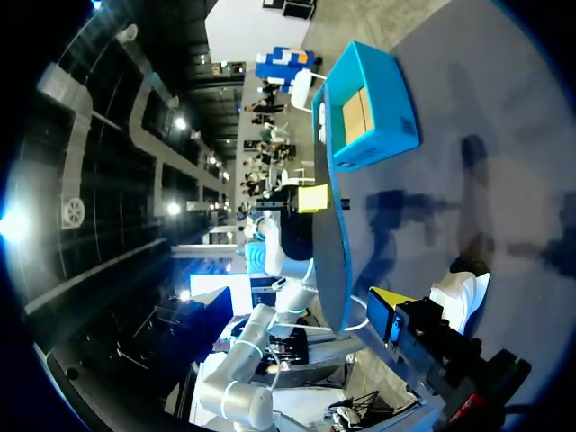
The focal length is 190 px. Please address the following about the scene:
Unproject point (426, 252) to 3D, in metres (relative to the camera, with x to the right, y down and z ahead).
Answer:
(0.286, 0.071, 0.360)

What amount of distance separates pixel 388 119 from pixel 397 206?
0.231 meters

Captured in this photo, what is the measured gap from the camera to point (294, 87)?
1.559 meters

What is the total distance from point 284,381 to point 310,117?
4.749 metres

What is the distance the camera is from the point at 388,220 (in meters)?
0.496

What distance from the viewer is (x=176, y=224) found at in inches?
223.83

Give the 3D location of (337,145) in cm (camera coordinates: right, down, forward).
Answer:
(14.1, -29.5, 68.4)

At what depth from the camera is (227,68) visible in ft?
15.282

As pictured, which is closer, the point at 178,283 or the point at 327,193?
the point at 327,193

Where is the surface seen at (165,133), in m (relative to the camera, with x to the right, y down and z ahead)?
(-4.474, -2.901, 4.580)

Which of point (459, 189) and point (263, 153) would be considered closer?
point (459, 189)

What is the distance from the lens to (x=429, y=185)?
0.343 metres

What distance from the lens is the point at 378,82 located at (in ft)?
1.042

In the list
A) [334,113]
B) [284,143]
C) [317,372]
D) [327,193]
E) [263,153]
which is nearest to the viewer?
[327,193]

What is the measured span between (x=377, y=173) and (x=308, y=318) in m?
3.708

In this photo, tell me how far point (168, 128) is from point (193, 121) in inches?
61.14

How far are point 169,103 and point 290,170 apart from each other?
16.433ft

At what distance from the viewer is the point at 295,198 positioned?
252 mm

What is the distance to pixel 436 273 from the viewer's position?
0.323 metres

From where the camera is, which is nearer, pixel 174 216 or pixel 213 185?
pixel 174 216

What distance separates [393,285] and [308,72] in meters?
1.903

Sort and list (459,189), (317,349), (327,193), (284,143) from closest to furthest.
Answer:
(327,193)
(459,189)
(317,349)
(284,143)

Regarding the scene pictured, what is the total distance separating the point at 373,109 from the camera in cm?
31.2
